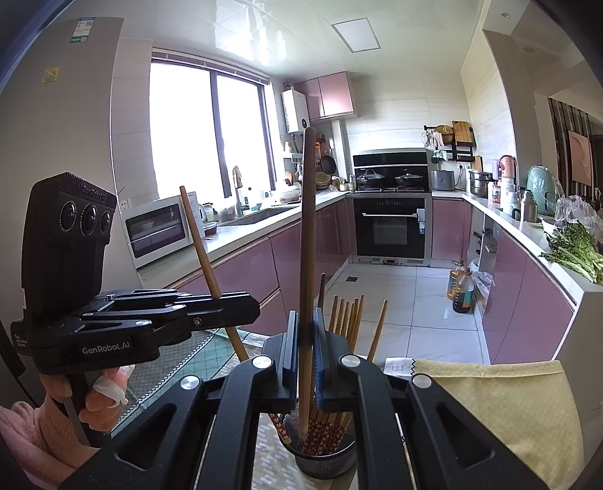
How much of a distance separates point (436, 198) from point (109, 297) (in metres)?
2.37

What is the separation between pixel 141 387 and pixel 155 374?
0.156ft

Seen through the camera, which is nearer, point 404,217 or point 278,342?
point 278,342

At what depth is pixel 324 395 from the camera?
0.221 ft

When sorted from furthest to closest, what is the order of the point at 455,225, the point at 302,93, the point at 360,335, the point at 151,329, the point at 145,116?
the point at 302,93 → the point at 455,225 → the point at 360,335 → the point at 145,116 → the point at 151,329

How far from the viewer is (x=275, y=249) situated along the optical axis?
130.6 cm

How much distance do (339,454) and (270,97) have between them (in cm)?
274.5

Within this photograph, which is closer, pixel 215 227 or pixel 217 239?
pixel 217 239

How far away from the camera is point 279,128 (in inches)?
85.95

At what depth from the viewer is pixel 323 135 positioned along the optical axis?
2656mm

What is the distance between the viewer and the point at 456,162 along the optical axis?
2061 millimetres

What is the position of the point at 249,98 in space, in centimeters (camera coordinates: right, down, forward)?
(-55.3, -169.4, 193.4)

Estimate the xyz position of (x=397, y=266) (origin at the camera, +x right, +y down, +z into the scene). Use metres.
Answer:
(1.014, 0.060, 2.339)

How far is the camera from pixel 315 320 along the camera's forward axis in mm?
109

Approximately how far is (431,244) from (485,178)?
92.3cm

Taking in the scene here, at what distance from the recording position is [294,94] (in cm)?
210.0

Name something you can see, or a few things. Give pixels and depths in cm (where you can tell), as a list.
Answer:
- darker chopstick [307, 241]: 9.4 cm
- holder [326, 458]: 15.1 cm
- yellow cloth [501, 407]

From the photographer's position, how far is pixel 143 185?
104.5 cm
